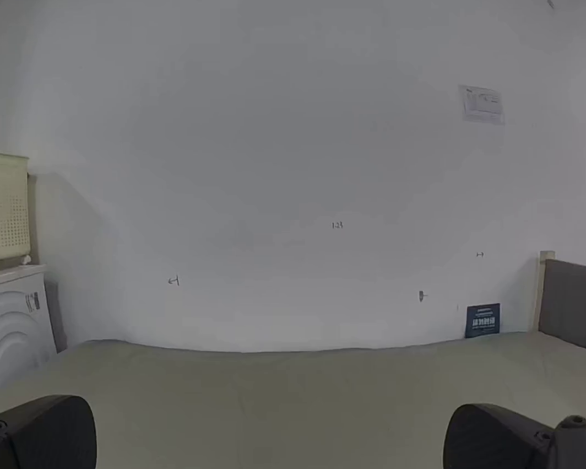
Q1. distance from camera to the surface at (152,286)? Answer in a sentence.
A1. The camera sees the surface at (152,286) at a depth of 45.9 inches.

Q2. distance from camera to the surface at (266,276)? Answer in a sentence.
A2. The camera sees the surface at (266,276) at a depth of 45.7 inches.

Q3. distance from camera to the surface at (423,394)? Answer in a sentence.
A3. The camera sees the surface at (423,394) at a depth of 29.2 inches.

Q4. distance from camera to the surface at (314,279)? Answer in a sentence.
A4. The camera sees the surface at (314,279) at a depth of 45.7 inches.

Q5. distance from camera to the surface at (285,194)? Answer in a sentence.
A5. The camera sees the surface at (285,194) at a depth of 45.3 inches.

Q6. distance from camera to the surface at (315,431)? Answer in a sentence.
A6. The camera sees the surface at (315,431) at a depth of 24.3 inches.

